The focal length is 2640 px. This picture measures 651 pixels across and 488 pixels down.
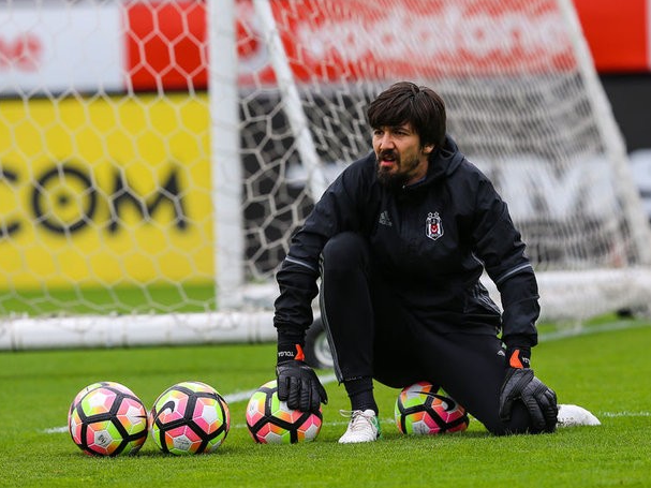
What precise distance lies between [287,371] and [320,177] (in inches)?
201

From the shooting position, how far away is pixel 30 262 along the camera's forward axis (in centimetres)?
3101

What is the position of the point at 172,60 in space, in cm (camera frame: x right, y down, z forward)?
(-104, -124, 1789)

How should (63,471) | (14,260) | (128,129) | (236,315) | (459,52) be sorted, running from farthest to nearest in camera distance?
(14,260) > (128,129) > (459,52) > (236,315) > (63,471)

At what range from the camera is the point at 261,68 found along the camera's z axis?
50.4ft

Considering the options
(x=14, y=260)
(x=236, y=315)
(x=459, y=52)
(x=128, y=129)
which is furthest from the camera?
(x=14, y=260)

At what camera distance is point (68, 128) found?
82.0 ft

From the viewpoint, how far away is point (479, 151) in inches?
746

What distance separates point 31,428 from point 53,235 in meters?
20.5

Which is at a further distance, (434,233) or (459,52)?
(459,52)

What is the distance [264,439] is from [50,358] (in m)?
8.64

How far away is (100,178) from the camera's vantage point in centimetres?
3086

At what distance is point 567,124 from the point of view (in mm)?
21345

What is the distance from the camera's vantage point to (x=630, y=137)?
3174 cm

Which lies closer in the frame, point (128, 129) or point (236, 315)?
point (236, 315)

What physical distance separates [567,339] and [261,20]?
15.9ft

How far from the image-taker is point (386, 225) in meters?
9.56

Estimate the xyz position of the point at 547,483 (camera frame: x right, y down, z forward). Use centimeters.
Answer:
(60, 65, 717)

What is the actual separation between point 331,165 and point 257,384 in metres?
2.67

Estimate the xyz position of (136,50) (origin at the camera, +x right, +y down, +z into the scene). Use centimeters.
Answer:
(-157, -161, 2197)

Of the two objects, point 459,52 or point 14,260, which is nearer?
point 459,52

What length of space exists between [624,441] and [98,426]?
69.5 inches

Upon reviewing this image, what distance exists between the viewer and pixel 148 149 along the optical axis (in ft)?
102
